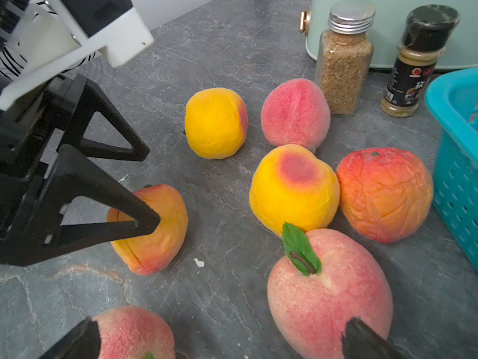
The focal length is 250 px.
Query: side-to-side offset of the yellow-orange peach @ column 146, row 252 from fingertips
Result: Left 6.3 cm.
Query: Is the ribbed metal lid @ column 351, row 13 further left than the gripper is? (yes/no)
Result: No.
Query: Which direction along the image's vertical axis must the gripper shift to point at the ribbed metal lid @ column 351, row 13?
Result: Up.
